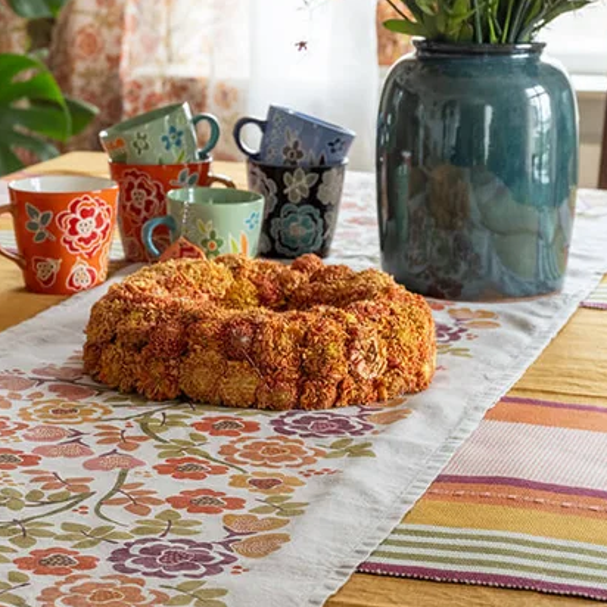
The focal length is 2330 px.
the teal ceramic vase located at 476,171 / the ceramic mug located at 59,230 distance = 0.37 meters
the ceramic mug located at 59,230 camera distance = 2.07 meters
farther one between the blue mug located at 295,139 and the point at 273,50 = the point at 273,50
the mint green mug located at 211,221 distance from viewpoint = 2.05 meters
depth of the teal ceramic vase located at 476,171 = 2.02 meters
